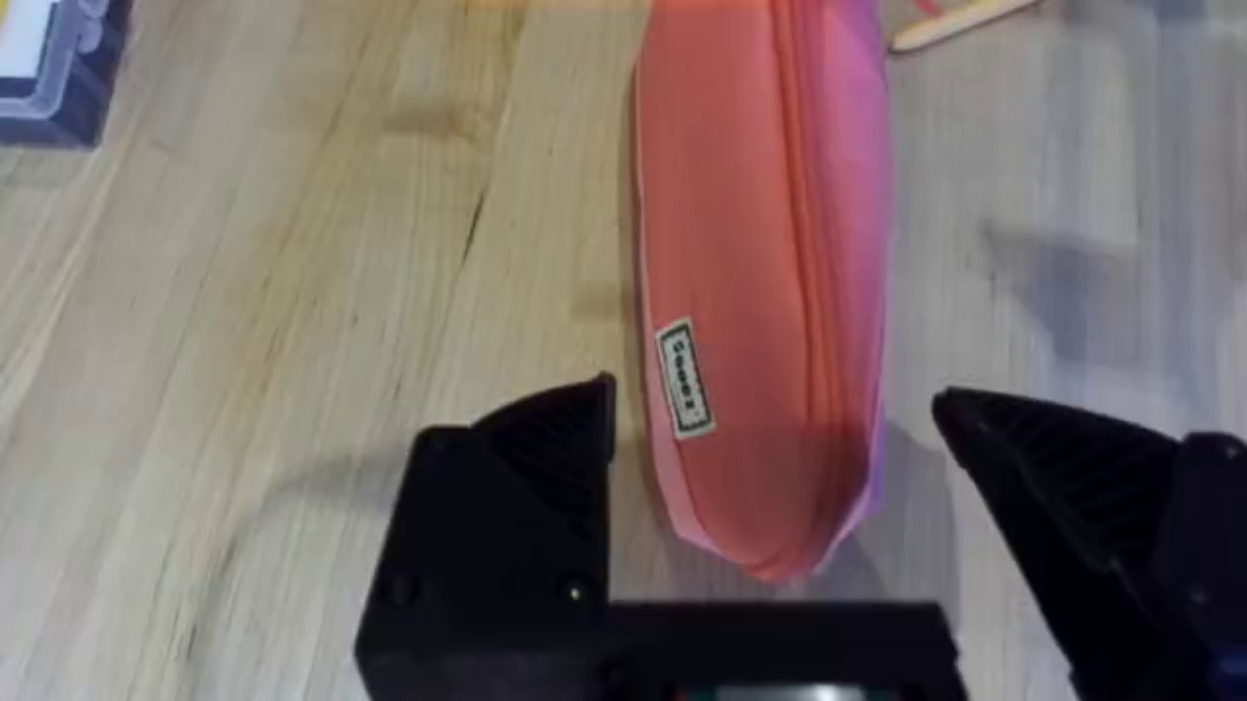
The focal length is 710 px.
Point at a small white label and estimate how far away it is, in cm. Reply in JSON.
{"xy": [682, 376], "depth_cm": 22.9}
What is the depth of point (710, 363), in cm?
22.2
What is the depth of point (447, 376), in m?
0.264
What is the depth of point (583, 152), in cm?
29.2
